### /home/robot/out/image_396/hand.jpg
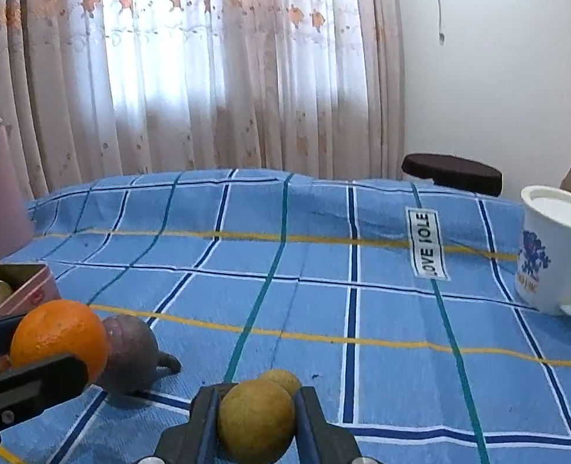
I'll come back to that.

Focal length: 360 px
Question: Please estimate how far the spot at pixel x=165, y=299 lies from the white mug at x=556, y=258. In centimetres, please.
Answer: 34.4 cm.

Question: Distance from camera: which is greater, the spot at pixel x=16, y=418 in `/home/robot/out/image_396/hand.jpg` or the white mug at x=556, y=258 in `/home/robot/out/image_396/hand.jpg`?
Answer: The white mug at x=556, y=258 in `/home/robot/out/image_396/hand.jpg`.

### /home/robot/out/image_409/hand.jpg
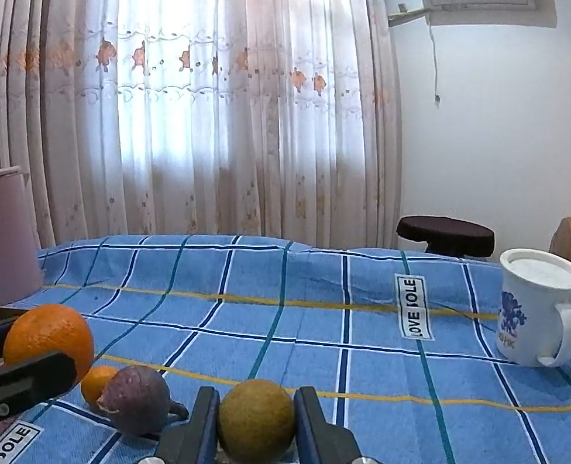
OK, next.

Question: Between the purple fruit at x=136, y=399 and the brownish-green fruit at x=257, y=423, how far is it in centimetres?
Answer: 13.9 cm.

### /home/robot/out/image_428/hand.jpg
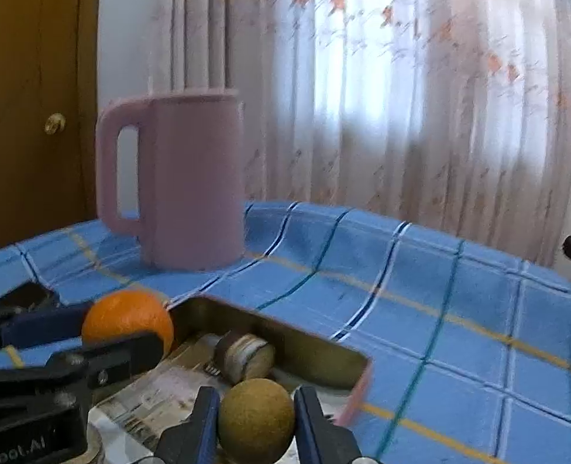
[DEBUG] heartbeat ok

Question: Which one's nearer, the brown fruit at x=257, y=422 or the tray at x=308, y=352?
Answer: The brown fruit.

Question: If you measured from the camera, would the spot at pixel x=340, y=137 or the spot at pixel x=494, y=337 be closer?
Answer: The spot at pixel x=494, y=337.

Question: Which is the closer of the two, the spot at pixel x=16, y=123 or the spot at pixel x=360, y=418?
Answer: The spot at pixel x=360, y=418.

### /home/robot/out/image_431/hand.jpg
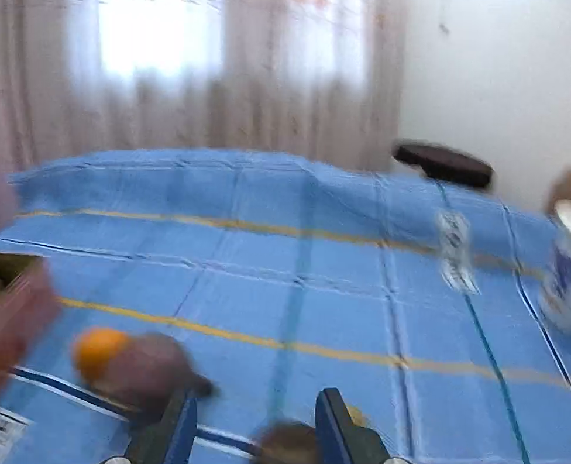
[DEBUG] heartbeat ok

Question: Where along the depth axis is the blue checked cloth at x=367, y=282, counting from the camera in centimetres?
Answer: 29.9 cm.

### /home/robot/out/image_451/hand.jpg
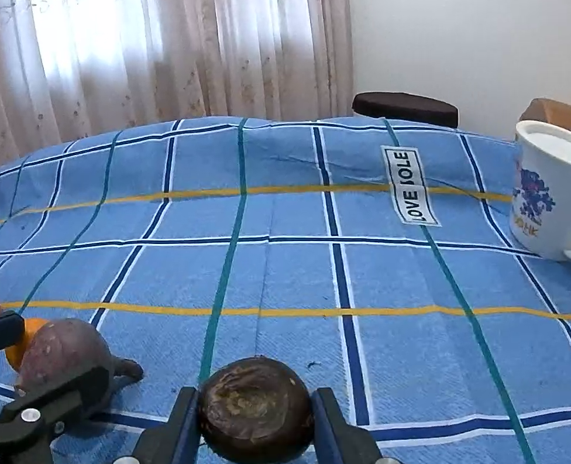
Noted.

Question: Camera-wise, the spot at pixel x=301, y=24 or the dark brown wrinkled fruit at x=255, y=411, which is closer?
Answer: The dark brown wrinkled fruit at x=255, y=411.

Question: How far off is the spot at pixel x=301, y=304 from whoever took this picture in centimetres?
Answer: 20.7 cm.

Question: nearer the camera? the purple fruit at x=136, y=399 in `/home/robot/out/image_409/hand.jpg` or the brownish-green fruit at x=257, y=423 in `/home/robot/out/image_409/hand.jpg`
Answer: The brownish-green fruit.

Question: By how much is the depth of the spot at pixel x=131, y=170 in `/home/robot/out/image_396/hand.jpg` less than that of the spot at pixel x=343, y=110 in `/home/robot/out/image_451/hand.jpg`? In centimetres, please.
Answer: 112.6 cm.

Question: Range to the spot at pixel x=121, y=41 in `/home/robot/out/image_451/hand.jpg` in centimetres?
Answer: 107.3 cm.

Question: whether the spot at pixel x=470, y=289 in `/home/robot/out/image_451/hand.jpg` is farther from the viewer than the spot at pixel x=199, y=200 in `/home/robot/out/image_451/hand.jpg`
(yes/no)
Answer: No.

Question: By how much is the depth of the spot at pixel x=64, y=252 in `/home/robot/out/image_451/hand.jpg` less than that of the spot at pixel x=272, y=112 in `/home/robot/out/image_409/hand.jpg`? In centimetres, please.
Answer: 134.4 cm.

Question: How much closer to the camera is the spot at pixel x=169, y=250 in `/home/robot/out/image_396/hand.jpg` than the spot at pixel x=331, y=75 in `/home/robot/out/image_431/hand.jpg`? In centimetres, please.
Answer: 146.4 cm.

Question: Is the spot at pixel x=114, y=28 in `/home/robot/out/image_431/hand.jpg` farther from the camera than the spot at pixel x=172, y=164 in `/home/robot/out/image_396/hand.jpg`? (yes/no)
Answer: No.

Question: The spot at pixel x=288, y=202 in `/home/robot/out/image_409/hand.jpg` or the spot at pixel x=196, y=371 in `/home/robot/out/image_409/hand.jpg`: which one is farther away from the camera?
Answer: The spot at pixel x=288, y=202 in `/home/robot/out/image_409/hand.jpg`.

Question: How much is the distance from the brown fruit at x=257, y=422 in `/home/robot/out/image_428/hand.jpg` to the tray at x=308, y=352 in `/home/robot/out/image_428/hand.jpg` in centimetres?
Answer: 14.5 cm.

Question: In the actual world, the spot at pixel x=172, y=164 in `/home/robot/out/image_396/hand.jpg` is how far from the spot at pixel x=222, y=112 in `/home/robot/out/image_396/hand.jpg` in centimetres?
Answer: 31.3 cm.

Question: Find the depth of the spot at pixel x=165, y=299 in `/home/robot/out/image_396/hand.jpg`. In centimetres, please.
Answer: 29.4 cm.

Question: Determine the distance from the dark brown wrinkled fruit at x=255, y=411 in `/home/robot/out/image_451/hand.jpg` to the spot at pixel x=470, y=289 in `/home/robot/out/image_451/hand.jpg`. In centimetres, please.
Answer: 17.7 cm.

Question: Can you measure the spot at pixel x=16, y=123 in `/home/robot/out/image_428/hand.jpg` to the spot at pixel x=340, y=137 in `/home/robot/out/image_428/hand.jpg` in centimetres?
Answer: 103.2 cm.

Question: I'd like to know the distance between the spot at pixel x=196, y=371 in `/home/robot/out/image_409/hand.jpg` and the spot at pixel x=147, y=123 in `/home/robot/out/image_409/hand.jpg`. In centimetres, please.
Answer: 118.9 cm.

